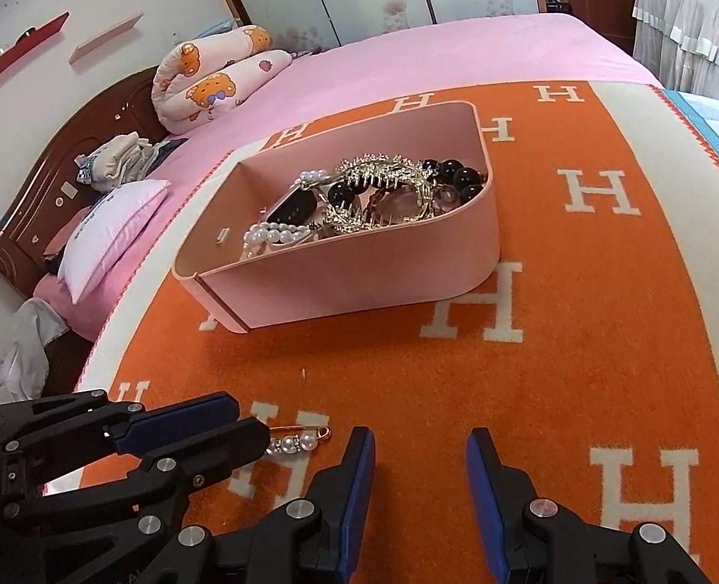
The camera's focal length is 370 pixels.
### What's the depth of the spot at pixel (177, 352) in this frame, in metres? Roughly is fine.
It's about 0.22 metres away.

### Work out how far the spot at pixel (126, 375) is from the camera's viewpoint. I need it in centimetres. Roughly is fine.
That's 23 centimetres.

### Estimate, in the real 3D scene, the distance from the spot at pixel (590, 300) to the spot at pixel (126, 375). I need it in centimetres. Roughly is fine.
I'd say 30 centimetres.

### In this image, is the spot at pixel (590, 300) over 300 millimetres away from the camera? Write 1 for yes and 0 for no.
0

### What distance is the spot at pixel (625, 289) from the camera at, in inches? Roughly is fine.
The spot at pixel (625, 289) sits about 5 inches away.

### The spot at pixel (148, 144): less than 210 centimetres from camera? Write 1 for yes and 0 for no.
1

